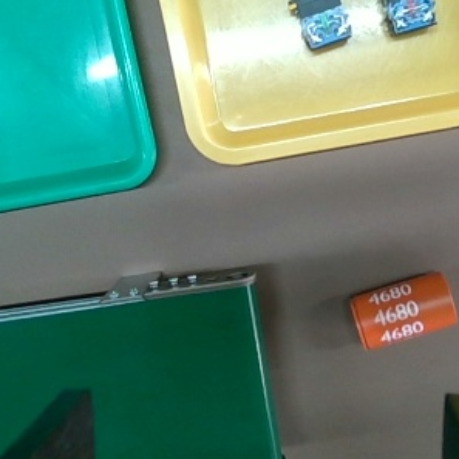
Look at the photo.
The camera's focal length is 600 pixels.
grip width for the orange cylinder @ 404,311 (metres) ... 0.044
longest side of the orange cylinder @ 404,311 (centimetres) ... 7.9
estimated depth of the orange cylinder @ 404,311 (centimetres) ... 47.5
